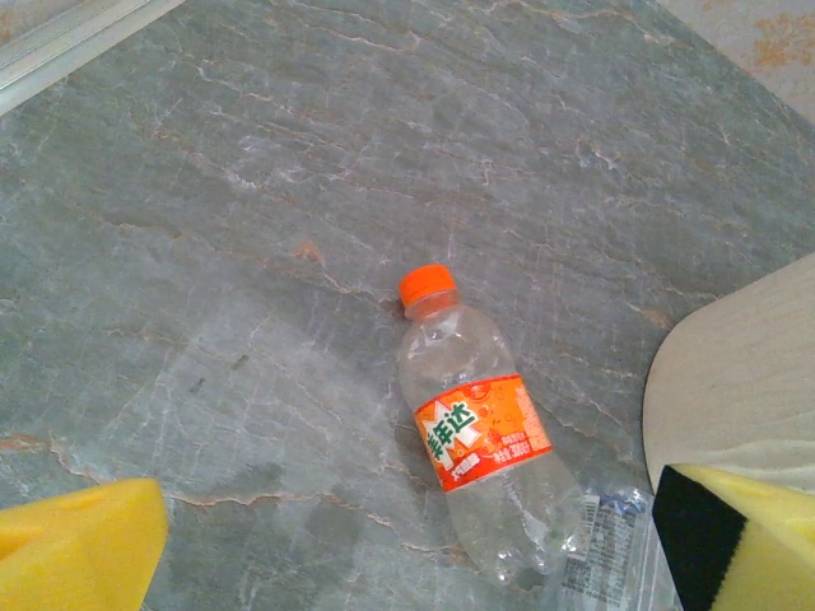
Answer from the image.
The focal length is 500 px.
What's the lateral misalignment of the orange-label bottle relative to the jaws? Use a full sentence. The side offset from the fingertips to the orange-label bottle works out to 3.2 centimetres to the right.
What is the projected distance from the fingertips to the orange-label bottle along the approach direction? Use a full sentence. Projected onto the approach axis, the distance from the fingertips to the orange-label bottle comes to 11.0 centimetres.
